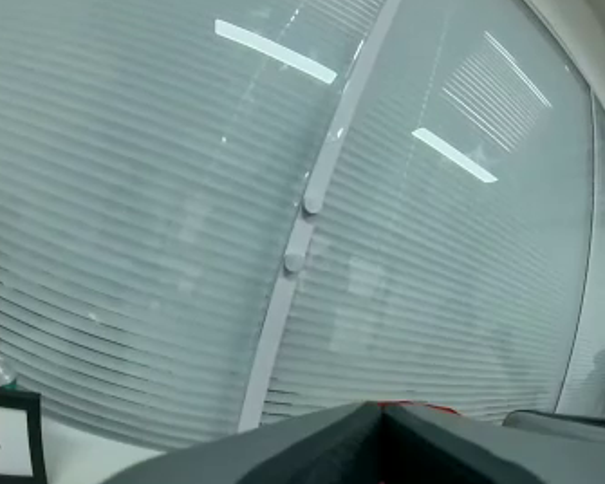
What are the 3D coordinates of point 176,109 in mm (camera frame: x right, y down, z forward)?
(-200, -202, 406)

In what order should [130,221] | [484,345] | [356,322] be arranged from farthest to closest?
[484,345] > [356,322] > [130,221]

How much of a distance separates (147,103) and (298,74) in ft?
0.82

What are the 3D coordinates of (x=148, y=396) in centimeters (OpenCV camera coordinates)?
(-24.5, 22.4, 37.3)

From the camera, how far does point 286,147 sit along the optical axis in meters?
0.44

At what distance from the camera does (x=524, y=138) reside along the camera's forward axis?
596mm

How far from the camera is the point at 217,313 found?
40.7 centimetres

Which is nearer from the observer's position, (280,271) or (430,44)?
(280,271)

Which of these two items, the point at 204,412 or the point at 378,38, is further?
the point at 378,38

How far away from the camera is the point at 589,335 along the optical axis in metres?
0.68

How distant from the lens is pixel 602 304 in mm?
722

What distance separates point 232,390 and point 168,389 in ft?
0.32

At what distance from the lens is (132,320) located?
14.88 inches

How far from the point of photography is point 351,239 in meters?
0.46

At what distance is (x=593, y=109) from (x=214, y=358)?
1745mm

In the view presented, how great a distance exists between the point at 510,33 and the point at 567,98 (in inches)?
15.78

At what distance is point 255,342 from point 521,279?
67.0cm

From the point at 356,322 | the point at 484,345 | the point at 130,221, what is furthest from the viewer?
the point at 484,345

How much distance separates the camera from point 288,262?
15.93 inches

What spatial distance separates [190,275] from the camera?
40.2 cm

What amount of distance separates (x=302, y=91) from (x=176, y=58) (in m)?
0.22

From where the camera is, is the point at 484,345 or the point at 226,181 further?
the point at 484,345

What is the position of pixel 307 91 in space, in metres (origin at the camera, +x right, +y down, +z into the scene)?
(0.000, -0.263, 0.456)
